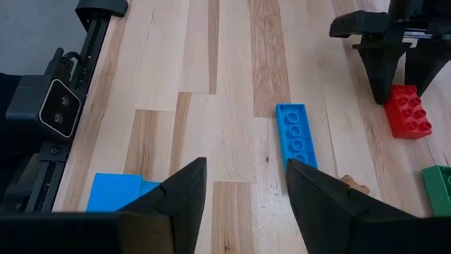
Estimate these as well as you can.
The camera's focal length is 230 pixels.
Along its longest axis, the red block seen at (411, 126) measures 6.7 cm.
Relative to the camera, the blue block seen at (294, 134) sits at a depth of 24.8 cm.
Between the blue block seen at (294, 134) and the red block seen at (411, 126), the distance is 13.3 cm.
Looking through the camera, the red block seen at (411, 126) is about 25.4 cm away.
